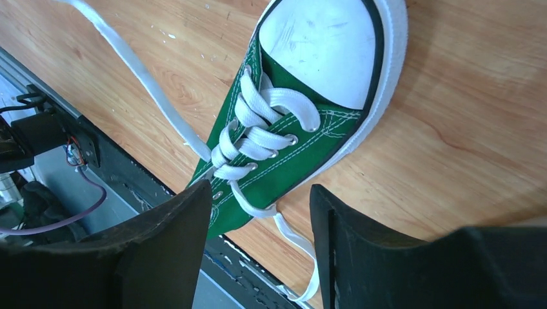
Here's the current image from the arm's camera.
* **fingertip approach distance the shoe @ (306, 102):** 3.2 cm.
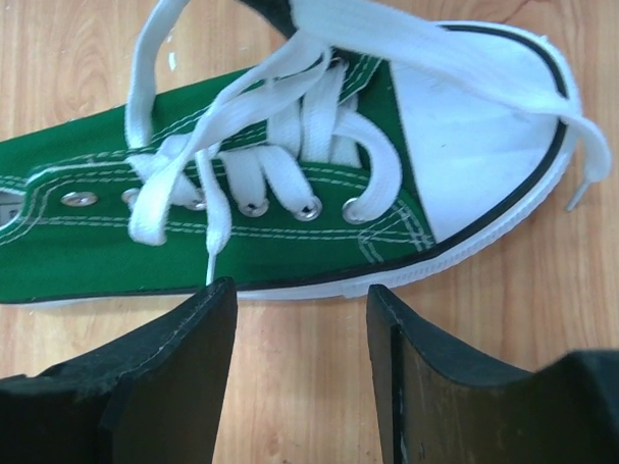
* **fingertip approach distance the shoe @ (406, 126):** 3.2 cm.
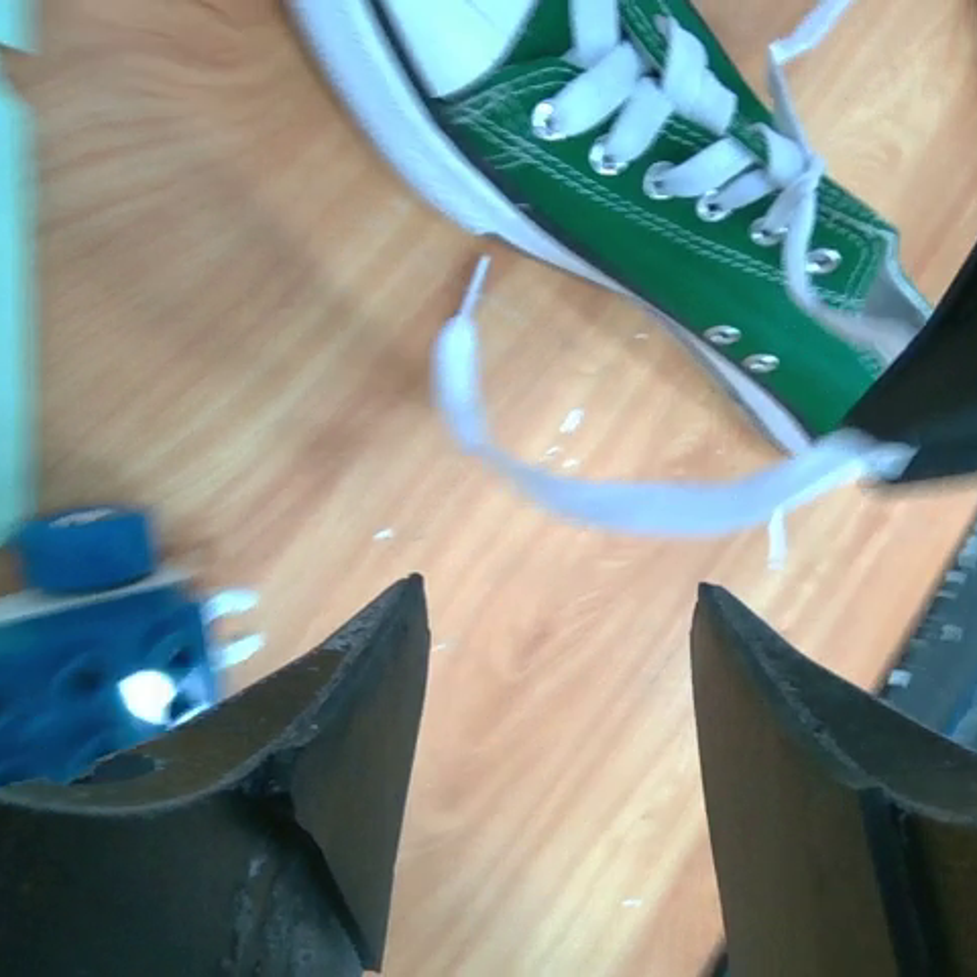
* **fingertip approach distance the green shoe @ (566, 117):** 11.9 cm.
